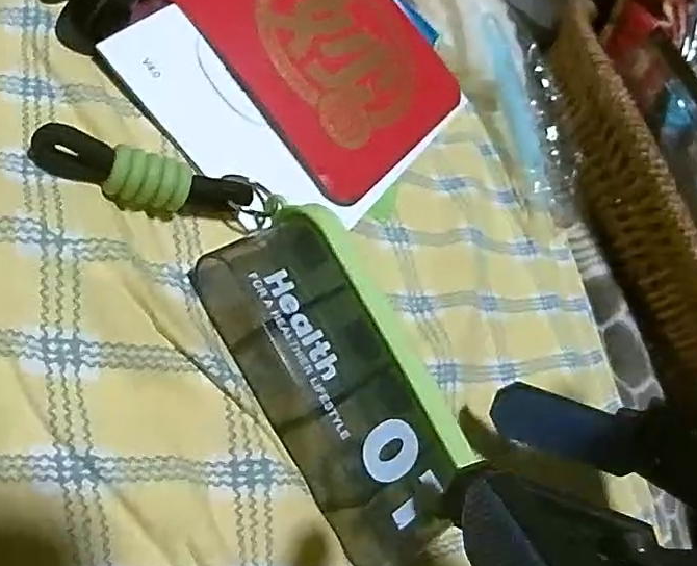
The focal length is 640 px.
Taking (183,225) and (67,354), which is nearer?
(67,354)

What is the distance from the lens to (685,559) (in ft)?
0.413

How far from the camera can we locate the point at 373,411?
6.61 inches

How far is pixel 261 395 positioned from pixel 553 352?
0.169m

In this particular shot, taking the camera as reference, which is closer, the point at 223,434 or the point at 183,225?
the point at 223,434

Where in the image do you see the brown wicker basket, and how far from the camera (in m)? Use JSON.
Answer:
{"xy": [648, 211], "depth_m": 0.315}

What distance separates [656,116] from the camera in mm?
434

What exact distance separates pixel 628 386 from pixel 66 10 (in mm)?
320

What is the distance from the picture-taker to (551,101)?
34.9 centimetres

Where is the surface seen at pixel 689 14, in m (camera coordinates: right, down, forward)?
(0.284, -0.209, 0.431)

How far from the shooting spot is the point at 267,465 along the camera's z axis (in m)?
0.161

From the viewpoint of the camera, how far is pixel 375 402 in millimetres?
169

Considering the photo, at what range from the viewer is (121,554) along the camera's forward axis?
0.417 feet

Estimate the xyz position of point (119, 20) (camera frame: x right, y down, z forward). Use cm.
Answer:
(-7.0, -8.5, 18.3)

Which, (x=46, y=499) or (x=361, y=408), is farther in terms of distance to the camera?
(x=361, y=408)

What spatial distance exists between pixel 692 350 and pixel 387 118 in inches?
8.97

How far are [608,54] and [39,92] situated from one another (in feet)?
1.324

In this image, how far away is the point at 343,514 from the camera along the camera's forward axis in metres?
0.164
